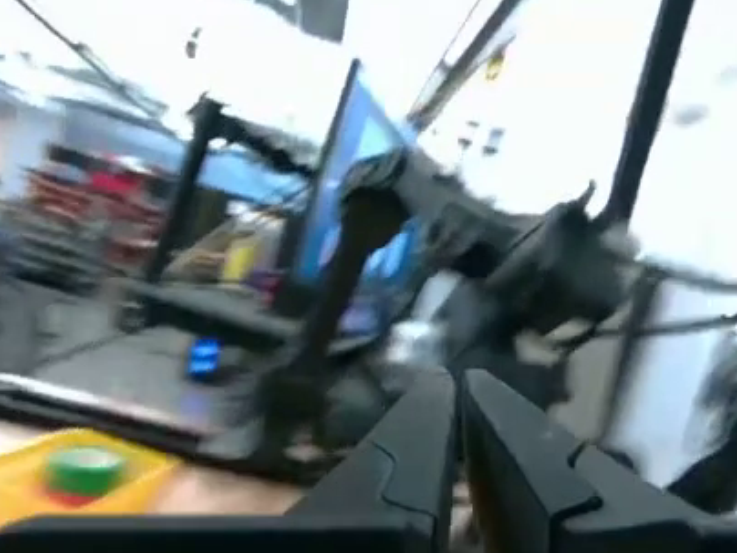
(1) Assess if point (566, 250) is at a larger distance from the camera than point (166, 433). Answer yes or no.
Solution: no
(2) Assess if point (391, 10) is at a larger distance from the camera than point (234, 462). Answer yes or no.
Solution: yes
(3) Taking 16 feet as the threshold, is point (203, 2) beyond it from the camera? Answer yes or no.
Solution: no
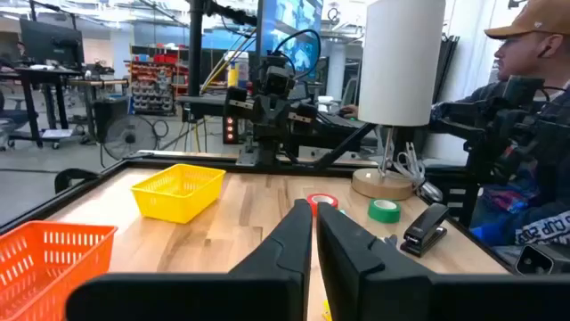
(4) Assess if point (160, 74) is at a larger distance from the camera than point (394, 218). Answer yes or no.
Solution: yes
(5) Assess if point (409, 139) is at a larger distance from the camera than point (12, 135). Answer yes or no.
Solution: no
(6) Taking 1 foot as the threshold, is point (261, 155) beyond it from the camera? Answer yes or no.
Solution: yes
